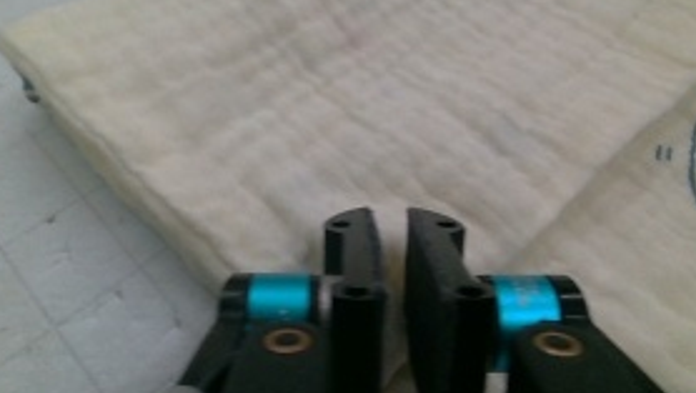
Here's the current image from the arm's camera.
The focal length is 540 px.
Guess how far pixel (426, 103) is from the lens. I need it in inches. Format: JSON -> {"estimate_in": 5.1}
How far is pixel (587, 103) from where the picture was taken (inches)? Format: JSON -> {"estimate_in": 5.3}
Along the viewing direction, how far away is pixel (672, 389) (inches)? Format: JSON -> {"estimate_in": 4.1}
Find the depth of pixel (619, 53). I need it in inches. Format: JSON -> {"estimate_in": 6.0}
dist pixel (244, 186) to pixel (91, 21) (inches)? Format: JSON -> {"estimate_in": 2.3}
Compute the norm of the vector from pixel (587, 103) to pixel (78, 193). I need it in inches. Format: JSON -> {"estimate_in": 4.8}
